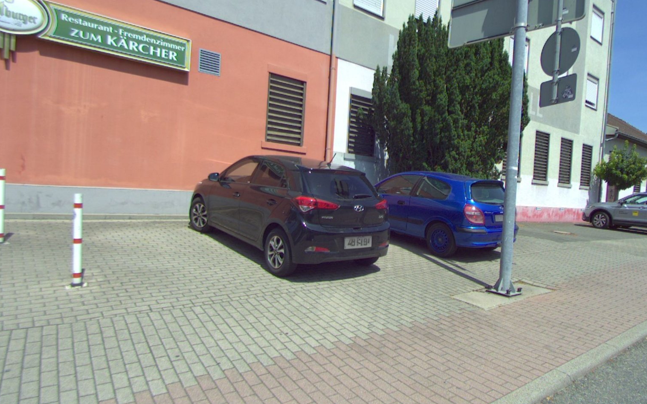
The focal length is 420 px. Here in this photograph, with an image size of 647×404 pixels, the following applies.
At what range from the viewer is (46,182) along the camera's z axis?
7.35 m

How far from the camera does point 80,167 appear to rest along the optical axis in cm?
764

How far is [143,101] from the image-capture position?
815 centimetres

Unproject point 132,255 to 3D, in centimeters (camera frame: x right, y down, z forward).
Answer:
(-249, 67, 574)

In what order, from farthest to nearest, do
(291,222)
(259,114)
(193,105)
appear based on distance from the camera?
(259,114)
(193,105)
(291,222)

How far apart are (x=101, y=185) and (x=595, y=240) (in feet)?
38.7

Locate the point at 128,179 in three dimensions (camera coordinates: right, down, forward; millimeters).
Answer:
(-3600, -400, 8105)

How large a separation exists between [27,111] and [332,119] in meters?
6.19

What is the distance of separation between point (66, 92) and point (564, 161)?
19135mm

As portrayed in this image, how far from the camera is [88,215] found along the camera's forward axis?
751 centimetres

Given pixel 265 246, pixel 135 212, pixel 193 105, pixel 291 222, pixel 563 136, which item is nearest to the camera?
pixel 291 222

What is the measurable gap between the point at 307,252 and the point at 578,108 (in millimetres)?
19212

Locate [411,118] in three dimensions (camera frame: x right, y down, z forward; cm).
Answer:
(232, -211, 1095)

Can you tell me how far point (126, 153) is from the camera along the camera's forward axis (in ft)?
26.3

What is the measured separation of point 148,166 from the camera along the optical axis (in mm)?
8289

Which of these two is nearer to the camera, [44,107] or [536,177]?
[44,107]

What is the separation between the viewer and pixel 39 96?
7234mm

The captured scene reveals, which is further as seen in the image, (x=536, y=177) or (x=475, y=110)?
(x=536, y=177)

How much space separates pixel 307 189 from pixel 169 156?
13.9 feet

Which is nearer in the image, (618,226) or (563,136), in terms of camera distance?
(618,226)

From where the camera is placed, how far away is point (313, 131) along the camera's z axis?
1041 centimetres

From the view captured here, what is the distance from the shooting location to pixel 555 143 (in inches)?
711

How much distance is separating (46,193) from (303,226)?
4.81 metres
